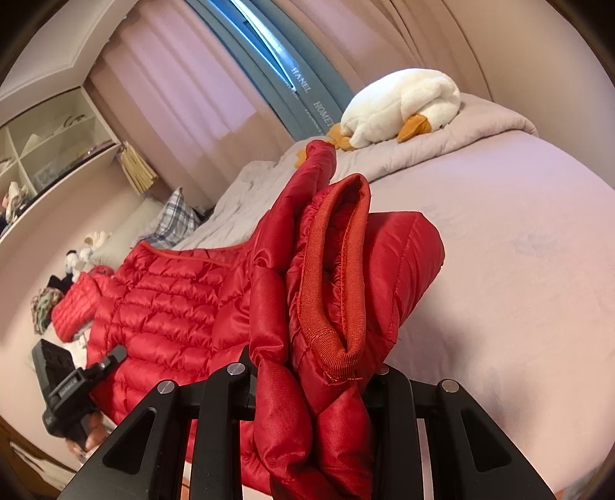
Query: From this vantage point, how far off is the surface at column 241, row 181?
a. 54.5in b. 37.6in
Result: a. 54.5in
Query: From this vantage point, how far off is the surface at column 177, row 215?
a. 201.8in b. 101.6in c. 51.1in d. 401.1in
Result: c. 51.1in
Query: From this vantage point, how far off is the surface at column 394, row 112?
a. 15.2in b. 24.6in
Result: b. 24.6in
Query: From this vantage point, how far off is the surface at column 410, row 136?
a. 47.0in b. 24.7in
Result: b. 24.7in
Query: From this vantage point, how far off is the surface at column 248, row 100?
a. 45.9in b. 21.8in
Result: a. 45.9in
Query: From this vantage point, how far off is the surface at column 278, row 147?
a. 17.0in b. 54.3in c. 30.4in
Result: b. 54.3in
